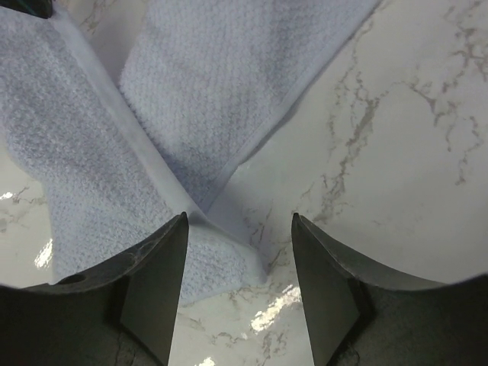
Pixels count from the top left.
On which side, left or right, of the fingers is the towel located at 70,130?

Left.

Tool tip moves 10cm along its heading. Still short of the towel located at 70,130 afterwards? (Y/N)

N.

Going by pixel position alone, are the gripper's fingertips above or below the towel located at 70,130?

Below.

